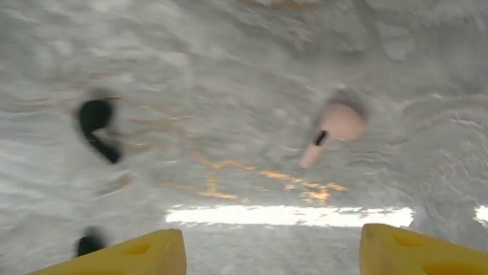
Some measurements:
**Counting the pink earbud @ <336, 128> and the black earbud @ <98, 125>, how many lie further left in the image than the black earbud @ <98, 125>: one or none?**
none

**To slide the pink earbud @ <336, 128> to the horizontal centre of the photo, which way should it move, right or left?**
left

**To extend this photo's scene beyond the black earbud @ <98, 125>, continuing away from the gripper, should I add canvas on the left or right edge?**
left

